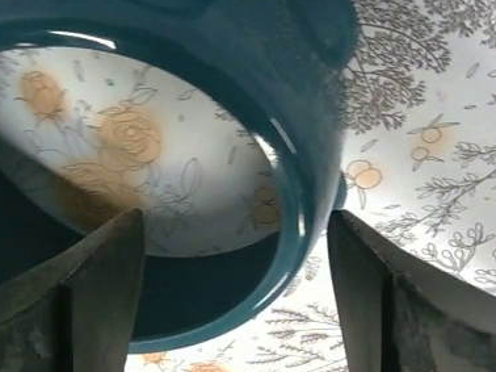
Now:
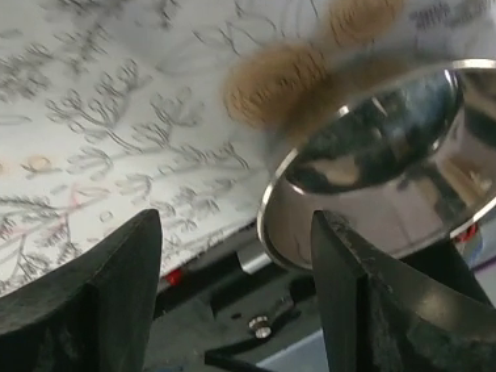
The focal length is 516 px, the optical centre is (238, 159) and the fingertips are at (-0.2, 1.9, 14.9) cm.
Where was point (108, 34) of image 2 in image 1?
[462, 206]
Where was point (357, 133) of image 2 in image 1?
out of view
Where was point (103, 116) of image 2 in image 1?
[452, 262]
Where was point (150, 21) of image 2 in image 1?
out of view
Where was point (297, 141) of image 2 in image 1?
out of view
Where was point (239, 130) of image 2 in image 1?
out of view
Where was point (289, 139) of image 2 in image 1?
out of view
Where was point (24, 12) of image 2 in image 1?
[404, 193]
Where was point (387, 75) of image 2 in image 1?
out of view
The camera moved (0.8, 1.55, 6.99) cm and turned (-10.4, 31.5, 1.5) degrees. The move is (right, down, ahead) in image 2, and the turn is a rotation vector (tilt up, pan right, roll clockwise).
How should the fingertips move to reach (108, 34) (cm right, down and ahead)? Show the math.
In image 1: (462, 206)
Lens distortion: small
Corrected for the turn = (462, 206) rotated by (10.4, -31.5, -1.5) degrees = (164, 108)
Parallax in y = 108 - 34 = 74 px
Pixels from centre = 108 - 159 = -51 px
Depth = (focal length * move down - pixels from centre * move ahead) / parallax = (516 * 1.55 - (-51) * 6.99) / 74 = (799.8 - (-356.49)) / 74 = 1156.29 / 74 = 15.6 cm
Right of the camera = (x - centre x) * depth / focal length = (108 - 238) * 15.6 / 516 = -3.9 cm
Down from the camera = (y - centre y) * depth / focal length = (34 - 159) * 15.6 / 516 = -3.8 cm
From the fingertips = (right, down, depth) - fingertips = (-3.9, -3.8, 15.6) - (-0.2, 1.9, 14.9) = (-3.7, -5.7, 0.7) cm
Is that point where the fingertips would close? no
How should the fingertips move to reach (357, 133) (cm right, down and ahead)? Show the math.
In image 1: out of view, so can't triangulate
Estimated depth ~ 21.8 cm
Right of the camera = (x - centre x) * depth / focal length = (357 - 238) * 21.8 / 516 = 5.0 cm
Down from the camera = (y - centre y) * depth / focal length = (133 - 159) * 21.8 / 516 = -1.1 cm
From the fingertips = (right, down, depth) - fingertips = (5.0, -1.1, 21.8) - (-0.2, 1.9, 14.9) = (5.2, -3.0, 6.9) cm
Is that point where the fingertips would close? no
